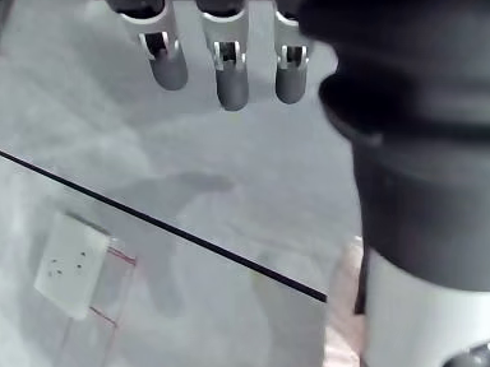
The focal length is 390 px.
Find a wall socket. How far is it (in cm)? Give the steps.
Position in the image: (70, 265)
Edges: (57, 305), (85, 223)
Size in pixels = √((85 − 57)² + (305 − 223)²) = 87 px
Actual size ≈ 8.1 cm
Distance = focal length × actual size ÷ size in pixels = 390 × 8.1 ÷ 87 = 36.3 cm
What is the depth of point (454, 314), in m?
0.073
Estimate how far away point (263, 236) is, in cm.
27.4
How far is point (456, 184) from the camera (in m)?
0.061
